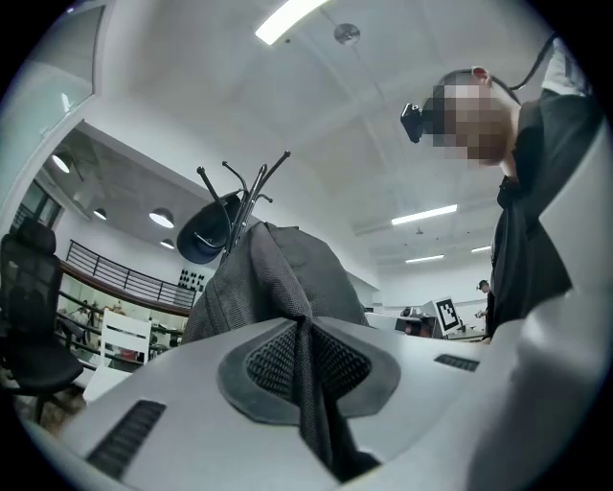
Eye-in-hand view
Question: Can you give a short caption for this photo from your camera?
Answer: A wide-angle view of a bright indoor workspace, with a person wearing a head-mounted device standing on the right.

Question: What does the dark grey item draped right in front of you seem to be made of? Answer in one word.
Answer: Fabric

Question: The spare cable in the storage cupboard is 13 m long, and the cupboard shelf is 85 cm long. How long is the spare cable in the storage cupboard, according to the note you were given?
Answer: The spare cable is 13 m long.

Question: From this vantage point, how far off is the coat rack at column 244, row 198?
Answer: Roughly 0.47 m.

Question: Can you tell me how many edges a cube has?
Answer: A cube has 12 edges.

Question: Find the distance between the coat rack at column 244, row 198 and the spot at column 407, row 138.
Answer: roughly 2.77 m

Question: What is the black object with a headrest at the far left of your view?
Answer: It is an office chair.

